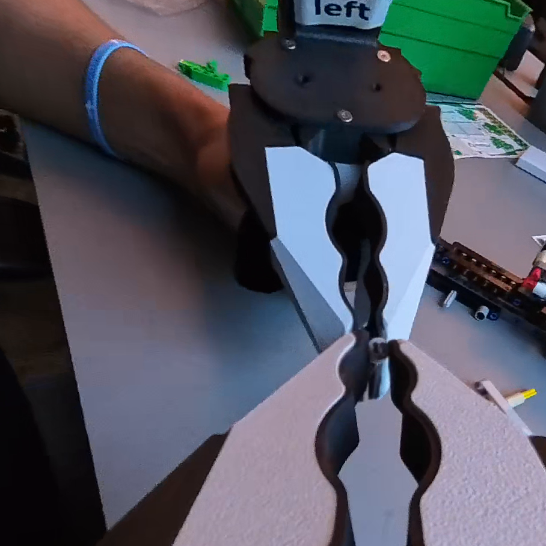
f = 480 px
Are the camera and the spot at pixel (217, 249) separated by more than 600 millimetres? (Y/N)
N

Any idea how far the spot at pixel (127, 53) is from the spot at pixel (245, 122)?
~161 millimetres

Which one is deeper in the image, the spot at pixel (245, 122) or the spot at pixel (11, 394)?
the spot at pixel (11, 394)

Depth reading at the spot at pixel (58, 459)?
~314 millimetres

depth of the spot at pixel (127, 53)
~346 millimetres

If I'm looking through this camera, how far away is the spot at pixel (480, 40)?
~576 millimetres

